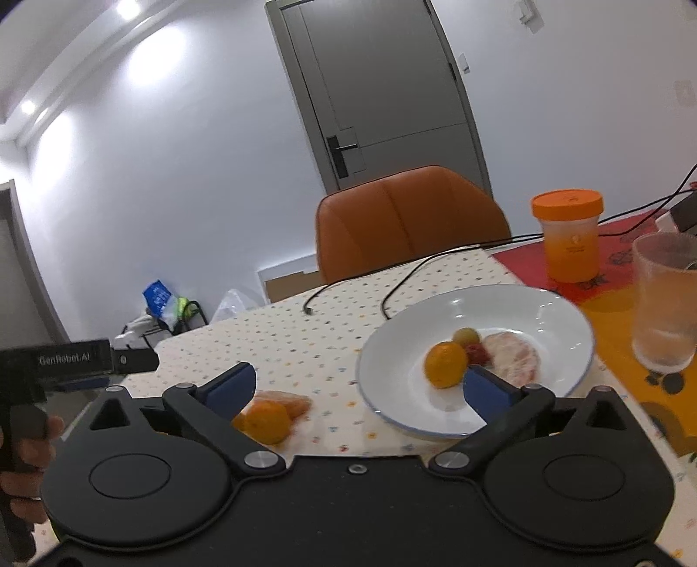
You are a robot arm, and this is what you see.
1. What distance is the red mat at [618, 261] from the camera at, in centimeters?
35.9 centimeters
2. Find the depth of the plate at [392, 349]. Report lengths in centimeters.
31.4 centimeters
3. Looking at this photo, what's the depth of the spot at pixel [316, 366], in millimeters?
369 millimeters
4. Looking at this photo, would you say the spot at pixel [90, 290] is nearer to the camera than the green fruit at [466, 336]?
no
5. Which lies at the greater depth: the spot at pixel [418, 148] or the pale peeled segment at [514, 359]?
the spot at pixel [418, 148]
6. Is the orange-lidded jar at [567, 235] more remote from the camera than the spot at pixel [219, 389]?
yes
